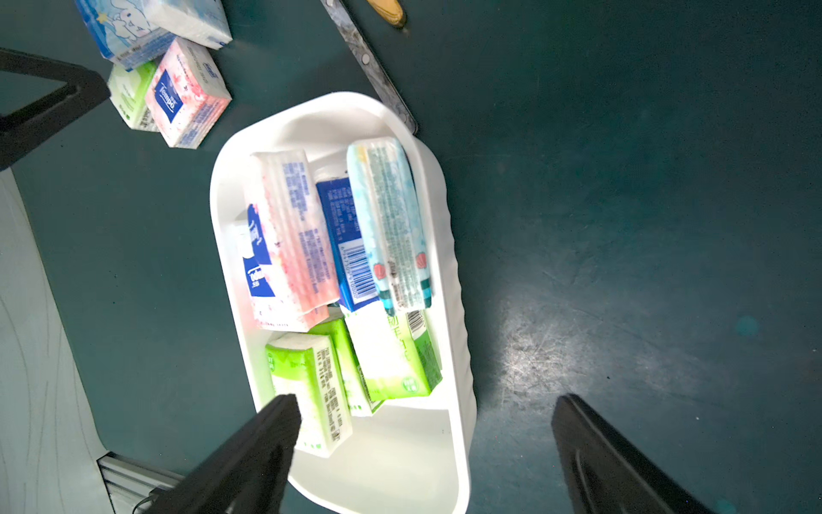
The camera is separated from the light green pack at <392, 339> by 19.7 centimetres.
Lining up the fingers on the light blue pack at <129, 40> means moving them 25.0 centimetres left and 12.9 centimetres up.
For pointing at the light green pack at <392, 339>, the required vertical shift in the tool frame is down.
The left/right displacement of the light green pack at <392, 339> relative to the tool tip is 2.3 centimetres left.
